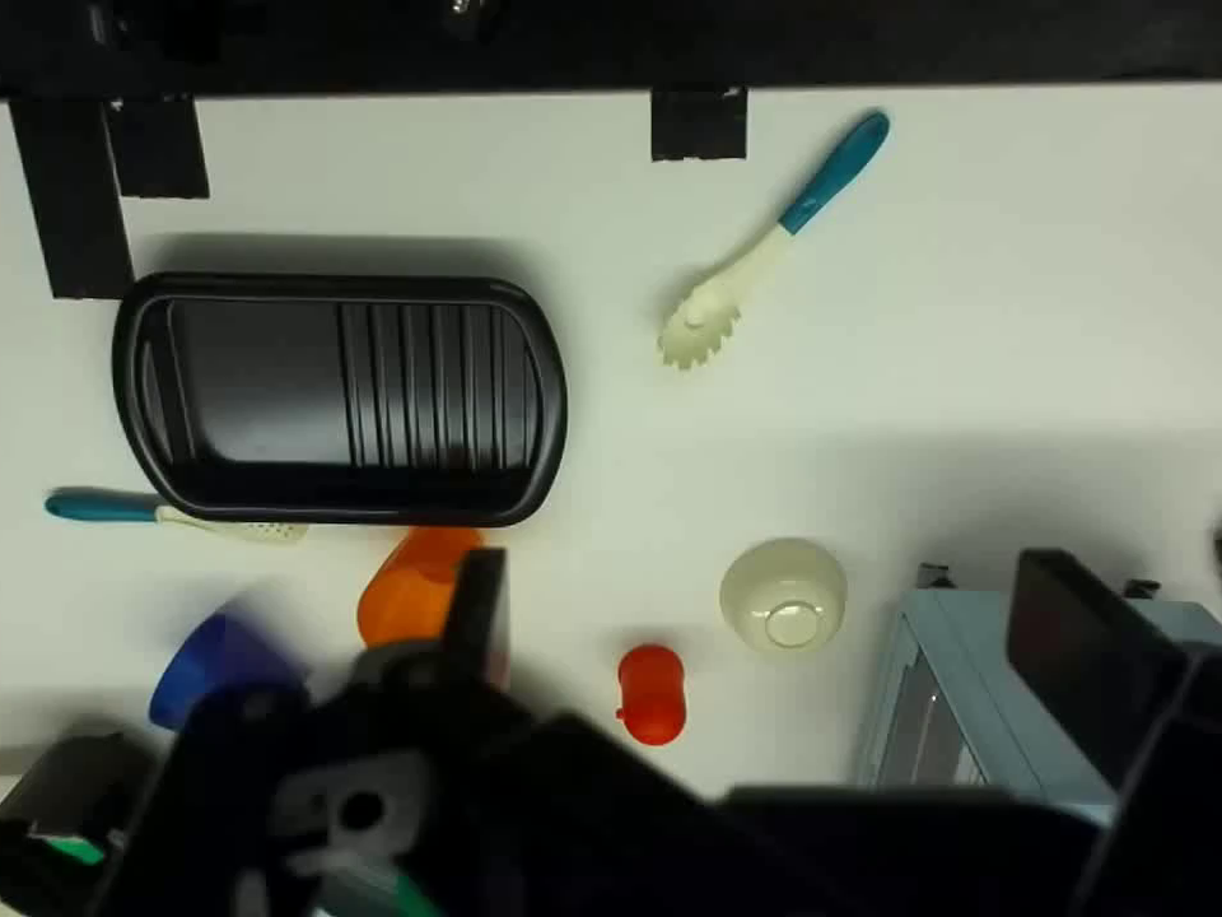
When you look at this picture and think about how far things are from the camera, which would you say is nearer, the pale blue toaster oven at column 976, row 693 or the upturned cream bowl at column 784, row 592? pale blue toaster oven
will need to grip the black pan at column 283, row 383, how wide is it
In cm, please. 14.8
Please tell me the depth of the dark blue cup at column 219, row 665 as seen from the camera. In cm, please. 59.6
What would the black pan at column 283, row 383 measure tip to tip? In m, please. 0.258
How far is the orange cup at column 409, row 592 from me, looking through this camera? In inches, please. 20.8
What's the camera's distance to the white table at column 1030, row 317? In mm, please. 528
